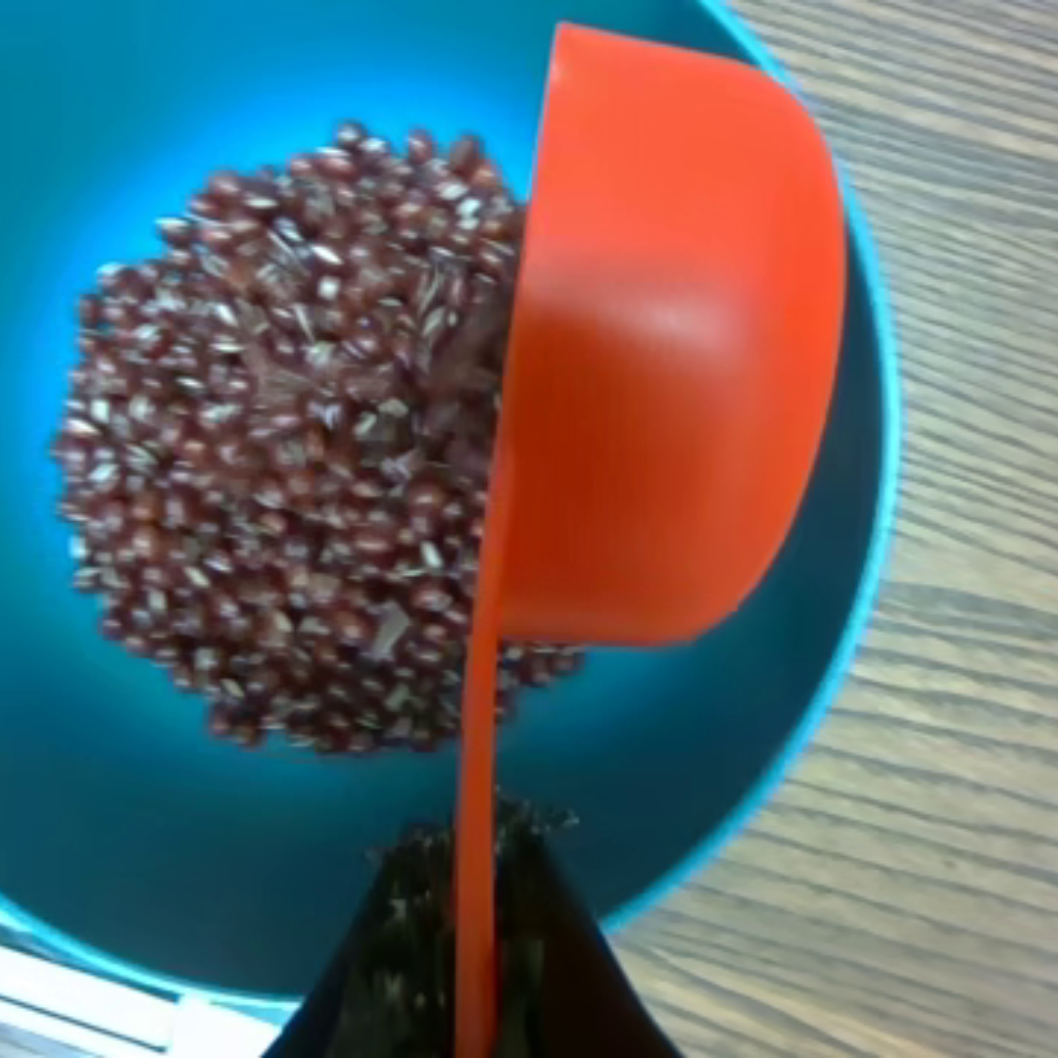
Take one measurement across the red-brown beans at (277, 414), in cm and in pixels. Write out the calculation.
Actual span: about 11.7 cm
Edges: (235, 741), (311, 152)
Span in pixels = sqrt((311 - 235)^2 + (741 - 152)^2) = 594 px
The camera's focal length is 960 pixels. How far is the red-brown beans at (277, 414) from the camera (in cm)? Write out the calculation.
Depth = focal length * actual span / span in pixels = 960 * 11.7 / 594 = 18.9 cm
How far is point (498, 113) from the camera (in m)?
0.183
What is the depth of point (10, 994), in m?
0.229
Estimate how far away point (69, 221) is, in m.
0.179
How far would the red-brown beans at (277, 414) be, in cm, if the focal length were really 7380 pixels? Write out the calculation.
Depth = focal length * actual span / span in pixels = 7380 * 11.7 / 594 = 145.4 cm
